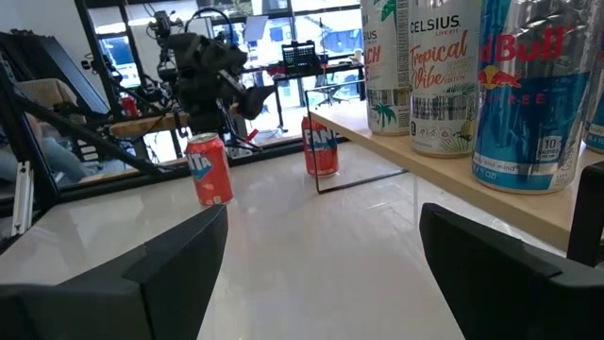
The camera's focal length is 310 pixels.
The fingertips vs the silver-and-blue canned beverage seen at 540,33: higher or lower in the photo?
lower
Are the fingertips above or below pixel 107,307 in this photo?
above
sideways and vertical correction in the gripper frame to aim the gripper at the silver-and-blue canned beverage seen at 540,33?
right by 10.2 cm / up by 6.5 cm
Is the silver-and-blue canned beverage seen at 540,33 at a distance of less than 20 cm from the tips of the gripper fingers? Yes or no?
yes
